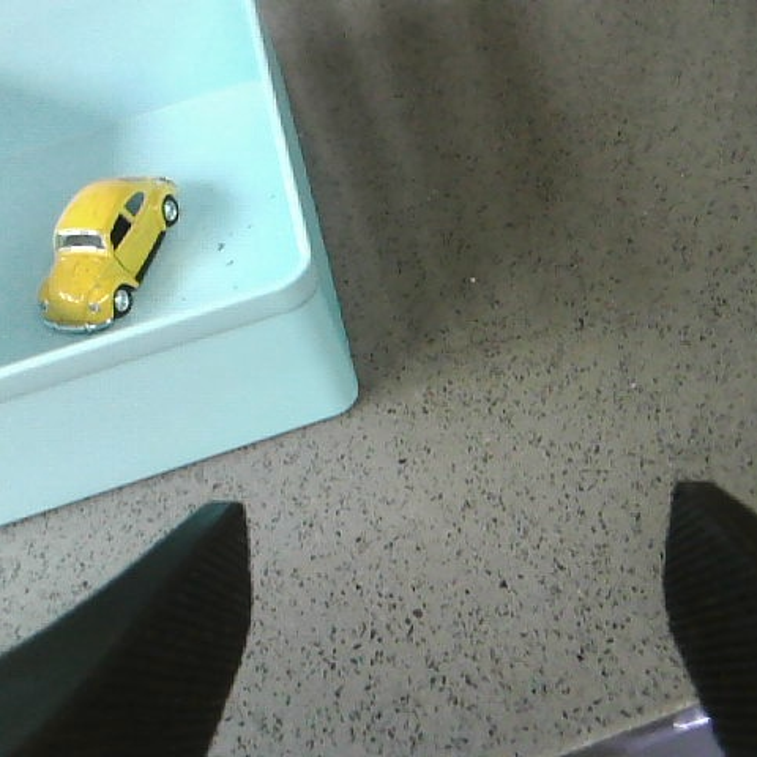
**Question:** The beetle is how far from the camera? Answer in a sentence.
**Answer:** Its depth is about 41.5cm.

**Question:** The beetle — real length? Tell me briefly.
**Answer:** Probably 9.4cm.

